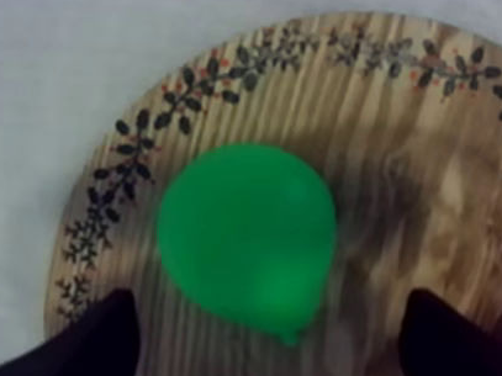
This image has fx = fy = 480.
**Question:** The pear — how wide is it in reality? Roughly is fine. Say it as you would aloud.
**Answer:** sixty-seven millimetres

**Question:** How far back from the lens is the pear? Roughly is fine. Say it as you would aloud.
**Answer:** one hundred sixty-five millimetres

